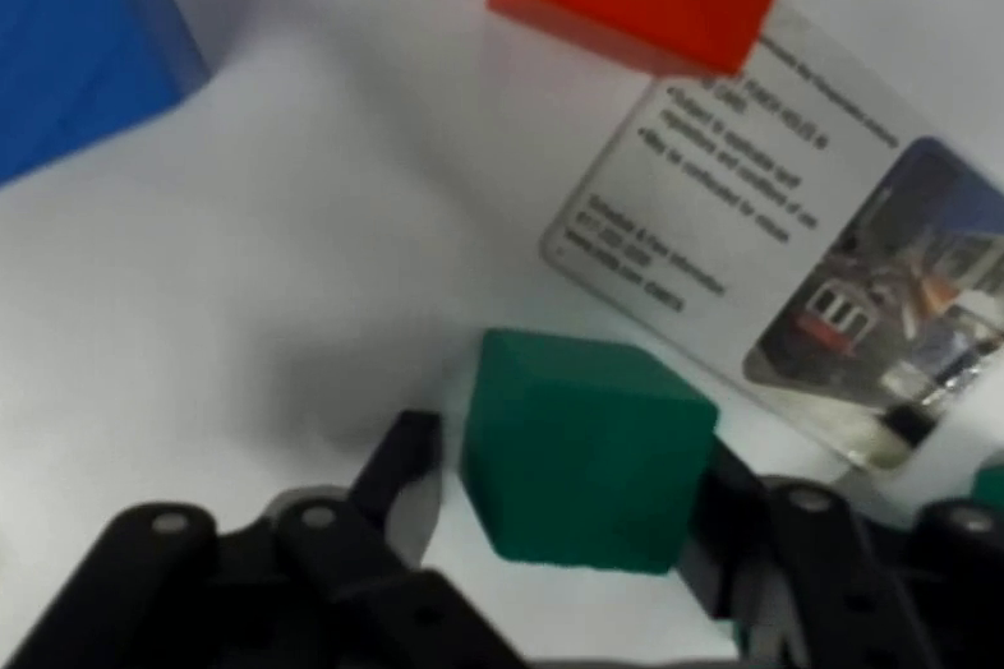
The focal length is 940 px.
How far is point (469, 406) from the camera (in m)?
0.16
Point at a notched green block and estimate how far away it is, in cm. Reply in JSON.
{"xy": [590, 421], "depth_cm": 13.1}
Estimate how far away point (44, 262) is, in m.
0.15
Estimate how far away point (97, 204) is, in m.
0.15
